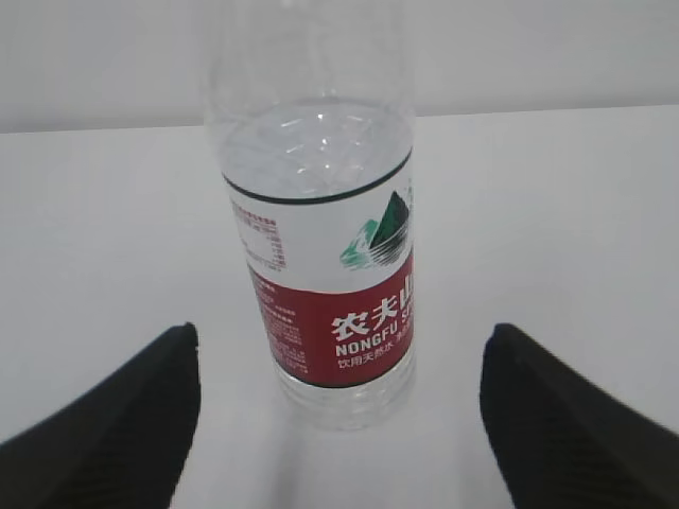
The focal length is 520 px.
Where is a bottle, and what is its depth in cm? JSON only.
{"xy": [310, 113], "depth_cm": 14.1}
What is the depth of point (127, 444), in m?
0.082
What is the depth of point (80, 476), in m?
0.069
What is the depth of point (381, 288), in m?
0.175
